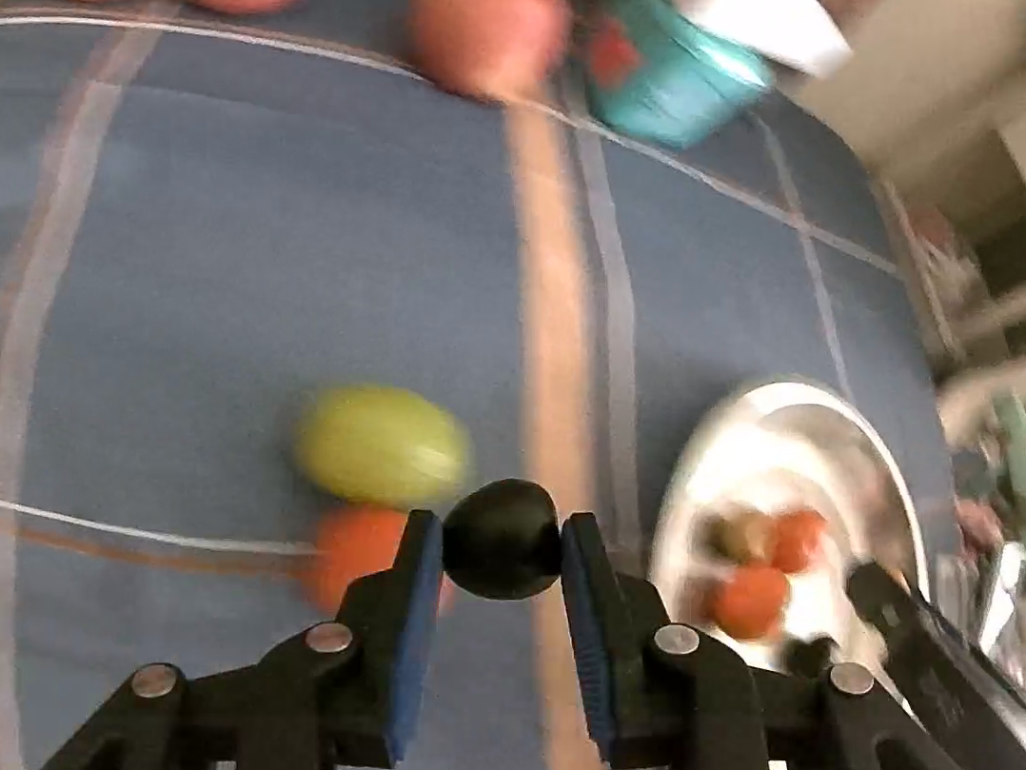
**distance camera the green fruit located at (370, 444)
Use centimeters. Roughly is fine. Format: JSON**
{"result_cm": 16}

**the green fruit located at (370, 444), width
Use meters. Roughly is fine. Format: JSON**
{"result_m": 0.04}

